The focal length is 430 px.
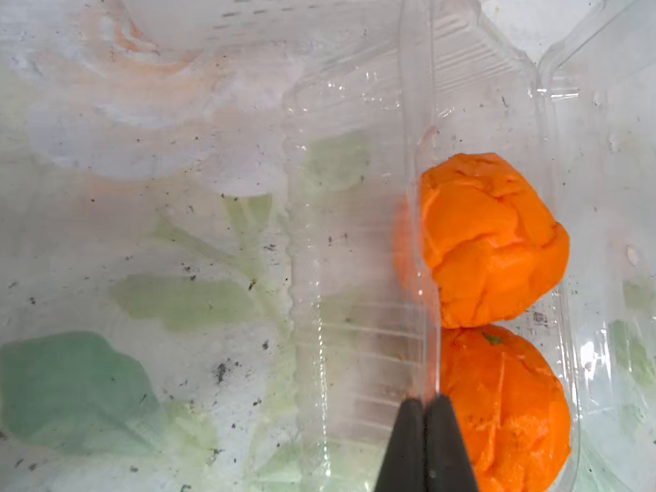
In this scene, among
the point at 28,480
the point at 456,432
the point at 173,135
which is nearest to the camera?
the point at 456,432

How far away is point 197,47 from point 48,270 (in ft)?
0.293

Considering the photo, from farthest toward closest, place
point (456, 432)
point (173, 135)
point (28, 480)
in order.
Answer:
point (173, 135)
point (28, 480)
point (456, 432)

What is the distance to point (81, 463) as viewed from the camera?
163mm

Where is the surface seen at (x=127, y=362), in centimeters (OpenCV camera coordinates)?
(-6.3, 3.4, 17.0)

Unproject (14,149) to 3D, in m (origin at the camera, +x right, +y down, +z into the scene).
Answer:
(-0.099, -0.032, 0.166)

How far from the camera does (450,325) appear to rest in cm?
16.9

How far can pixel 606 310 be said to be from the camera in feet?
0.843

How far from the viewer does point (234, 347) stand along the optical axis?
180 mm

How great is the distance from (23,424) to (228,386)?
0.055 m

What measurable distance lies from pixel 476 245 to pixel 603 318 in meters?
0.160

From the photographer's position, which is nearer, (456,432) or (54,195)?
(456,432)

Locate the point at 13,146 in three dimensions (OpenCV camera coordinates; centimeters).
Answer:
(-9.9, -3.2, 16.6)

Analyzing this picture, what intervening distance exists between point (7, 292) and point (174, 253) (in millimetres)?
45

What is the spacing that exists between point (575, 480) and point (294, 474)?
0.512ft

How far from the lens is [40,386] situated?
0.162 metres

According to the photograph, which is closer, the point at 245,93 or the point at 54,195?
the point at 54,195

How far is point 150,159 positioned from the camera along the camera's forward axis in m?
0.178

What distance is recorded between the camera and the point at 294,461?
0.597ft

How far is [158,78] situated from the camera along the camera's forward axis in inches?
7.17

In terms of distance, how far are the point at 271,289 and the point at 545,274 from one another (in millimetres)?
110

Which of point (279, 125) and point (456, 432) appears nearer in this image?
point (456, 432)

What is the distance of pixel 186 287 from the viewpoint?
177 mm
